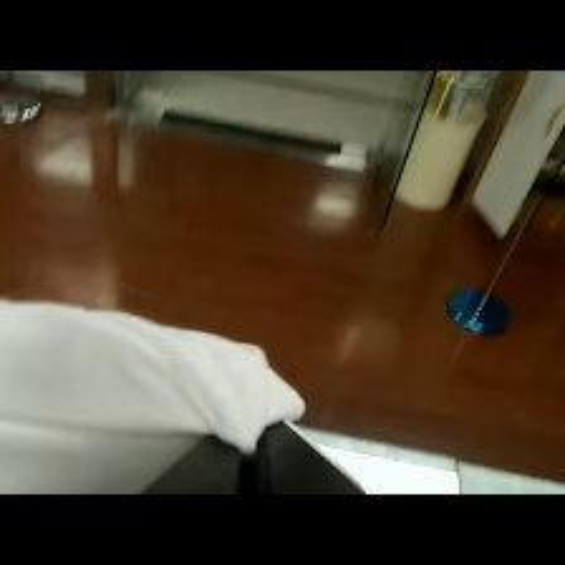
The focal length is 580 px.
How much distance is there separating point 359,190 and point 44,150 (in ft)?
4.04

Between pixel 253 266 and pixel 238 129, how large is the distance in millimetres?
885

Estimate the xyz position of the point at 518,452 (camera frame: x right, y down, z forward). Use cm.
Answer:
(71.6, 36.2, 152.1)

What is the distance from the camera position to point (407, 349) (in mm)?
1733

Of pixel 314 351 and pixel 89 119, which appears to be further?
pixel 89 119

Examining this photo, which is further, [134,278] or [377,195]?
[377,195]

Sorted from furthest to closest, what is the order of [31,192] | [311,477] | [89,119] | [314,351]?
[89,119] → [31,192] → [314,351] → [311,477]

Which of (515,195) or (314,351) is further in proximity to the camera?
(515,195)

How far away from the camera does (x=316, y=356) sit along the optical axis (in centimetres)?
165.6

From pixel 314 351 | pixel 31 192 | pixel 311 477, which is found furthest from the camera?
pixel 31 192

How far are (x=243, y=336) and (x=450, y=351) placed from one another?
63.2 cm

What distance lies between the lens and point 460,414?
1585 mm

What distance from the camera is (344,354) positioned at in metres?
1.68

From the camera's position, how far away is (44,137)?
2246mm

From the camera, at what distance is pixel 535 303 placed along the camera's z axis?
6.506 ft

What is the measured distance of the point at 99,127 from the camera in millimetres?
2363

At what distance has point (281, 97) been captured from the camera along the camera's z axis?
2411 millimetres

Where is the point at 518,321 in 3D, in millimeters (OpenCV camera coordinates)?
(896, 22, 1902)

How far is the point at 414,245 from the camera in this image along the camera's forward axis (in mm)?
2115

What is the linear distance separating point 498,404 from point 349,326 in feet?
1.54

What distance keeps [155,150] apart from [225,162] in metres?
0.29

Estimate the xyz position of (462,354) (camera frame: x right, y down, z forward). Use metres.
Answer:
(0.659, 0.120, 1.752)

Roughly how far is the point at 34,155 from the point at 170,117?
62.7 cm
